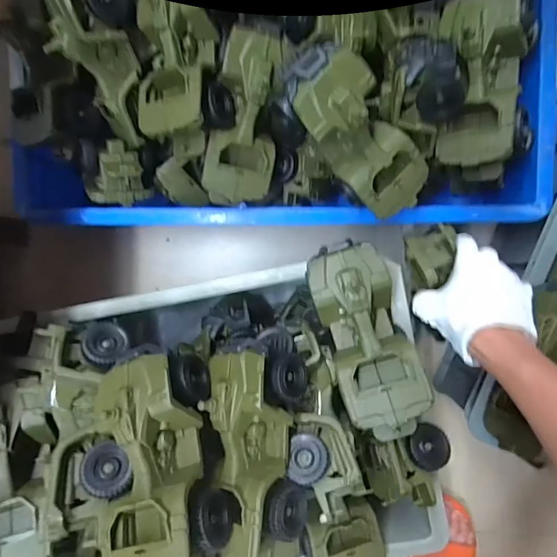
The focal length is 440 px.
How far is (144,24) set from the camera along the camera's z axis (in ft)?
1.516

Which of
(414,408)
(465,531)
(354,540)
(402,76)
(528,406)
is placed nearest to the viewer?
(528,406)

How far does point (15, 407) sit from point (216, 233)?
14.20 inches

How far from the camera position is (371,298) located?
429mm

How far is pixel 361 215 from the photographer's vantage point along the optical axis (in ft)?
1.689

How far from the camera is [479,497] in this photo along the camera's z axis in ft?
2.203

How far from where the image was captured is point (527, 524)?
633mm

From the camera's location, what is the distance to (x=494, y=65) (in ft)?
1.497

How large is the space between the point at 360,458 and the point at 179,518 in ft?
0.763

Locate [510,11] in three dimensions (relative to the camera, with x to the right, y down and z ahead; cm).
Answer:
(22.4, -25.7, 42.0)

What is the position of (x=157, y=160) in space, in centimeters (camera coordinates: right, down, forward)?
(-15.4, -15.0, 55.3)

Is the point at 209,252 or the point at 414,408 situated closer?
the point at 414,408

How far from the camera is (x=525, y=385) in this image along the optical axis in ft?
1.128

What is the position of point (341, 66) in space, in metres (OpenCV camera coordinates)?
(0.057, -0.192, 0.394)

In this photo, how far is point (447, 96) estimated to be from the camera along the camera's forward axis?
0.429 meters

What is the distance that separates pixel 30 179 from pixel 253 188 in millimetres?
282

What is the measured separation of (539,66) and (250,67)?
0.336 m

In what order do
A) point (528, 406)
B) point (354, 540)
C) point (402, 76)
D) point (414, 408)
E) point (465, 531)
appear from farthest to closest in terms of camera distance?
point (465, 531), point (354, 540), point (402, 76), point (414, 408), point (528, 406)

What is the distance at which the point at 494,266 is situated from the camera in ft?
1.501

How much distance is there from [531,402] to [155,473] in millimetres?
297

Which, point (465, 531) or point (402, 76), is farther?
point (465, 531)

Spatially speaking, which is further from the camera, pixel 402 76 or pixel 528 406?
pixel 402 76

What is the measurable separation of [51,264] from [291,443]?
486 mm
